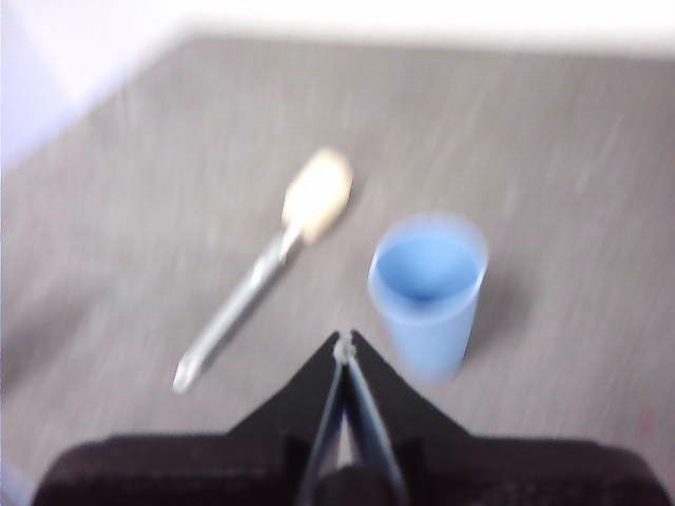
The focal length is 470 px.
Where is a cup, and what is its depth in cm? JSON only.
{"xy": [429, 260], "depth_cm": 37.6}
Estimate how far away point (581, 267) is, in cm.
44.0
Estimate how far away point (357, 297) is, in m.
0.469
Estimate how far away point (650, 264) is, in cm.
42.8
